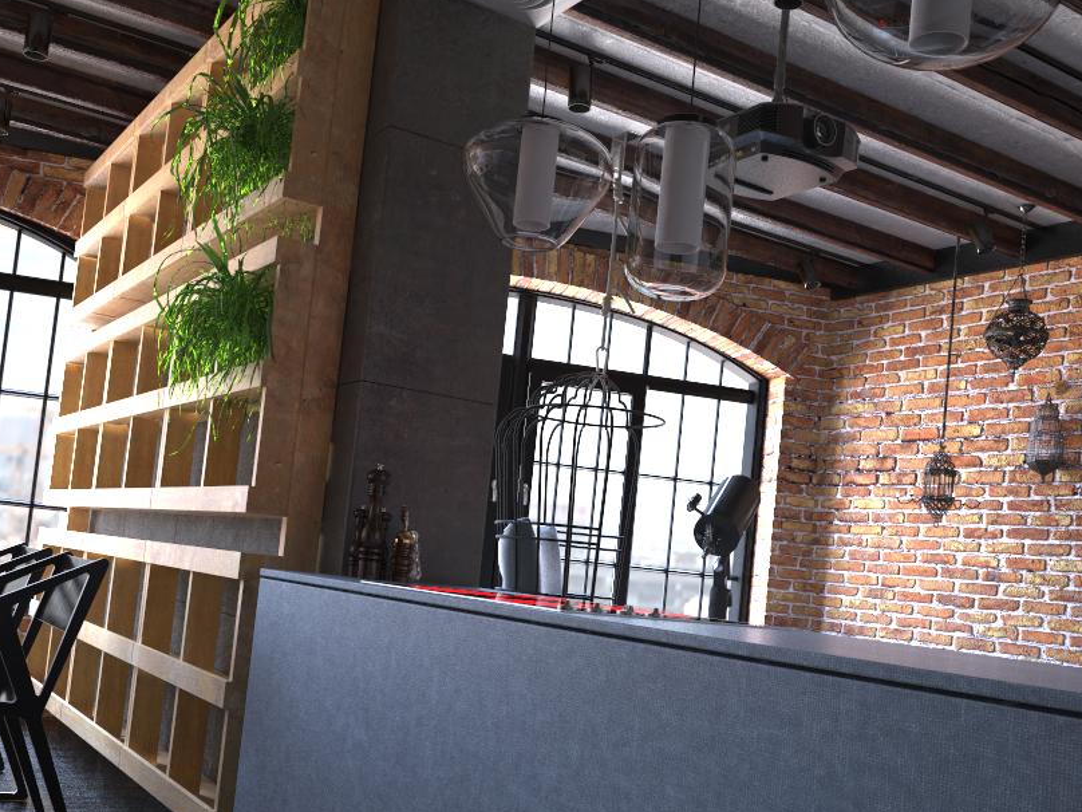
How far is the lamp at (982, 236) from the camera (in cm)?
531.3
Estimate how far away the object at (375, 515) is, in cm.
290.9
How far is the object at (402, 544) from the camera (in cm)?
296.5
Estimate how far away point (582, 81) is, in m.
4.122
